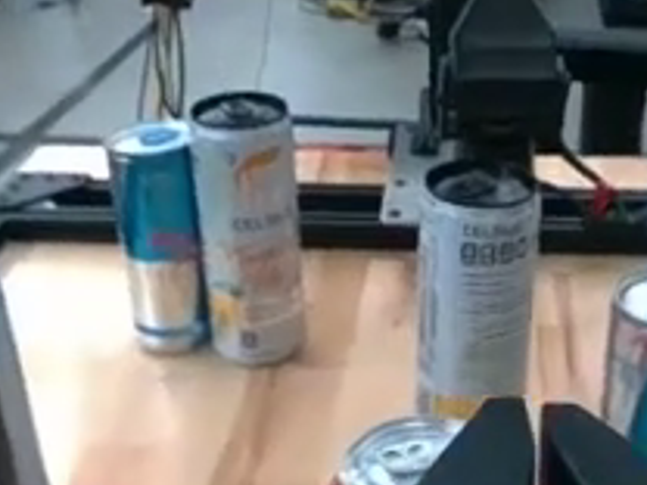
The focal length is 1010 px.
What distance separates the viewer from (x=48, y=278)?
729 mm

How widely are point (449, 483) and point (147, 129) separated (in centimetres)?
54.5

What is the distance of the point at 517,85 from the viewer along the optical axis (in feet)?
2.145

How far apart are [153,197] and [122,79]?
3.250 metres

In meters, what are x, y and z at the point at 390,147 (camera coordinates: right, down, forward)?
(0.060, -0.082, 0.873)

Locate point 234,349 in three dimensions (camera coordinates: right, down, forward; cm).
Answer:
(-5.2, 6.5, 61.7)

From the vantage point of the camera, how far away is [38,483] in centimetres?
45.6

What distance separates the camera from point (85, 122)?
11.029ft

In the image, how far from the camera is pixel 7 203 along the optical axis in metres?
0.793

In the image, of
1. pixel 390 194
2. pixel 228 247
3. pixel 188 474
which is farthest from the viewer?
pixel 390 194

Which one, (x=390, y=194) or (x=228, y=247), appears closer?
(x=228, y=247)

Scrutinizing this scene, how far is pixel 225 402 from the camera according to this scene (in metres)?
0.587

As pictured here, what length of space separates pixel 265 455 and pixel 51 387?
0.146 m

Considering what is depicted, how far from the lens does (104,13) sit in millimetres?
4443

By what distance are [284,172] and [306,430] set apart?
14.5 centimetres

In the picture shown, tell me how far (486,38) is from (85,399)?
1.098 ft

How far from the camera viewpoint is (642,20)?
39.32 inches

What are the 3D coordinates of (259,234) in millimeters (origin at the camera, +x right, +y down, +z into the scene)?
(-34, -4, 582)

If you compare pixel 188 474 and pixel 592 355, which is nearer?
pixel 188 474

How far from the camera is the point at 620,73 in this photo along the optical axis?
0.983m

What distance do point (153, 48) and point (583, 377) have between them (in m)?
0.865

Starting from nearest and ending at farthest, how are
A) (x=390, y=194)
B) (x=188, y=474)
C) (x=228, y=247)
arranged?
(x=188, y=474)
(x=228, y=247)
(x=390, y=194)
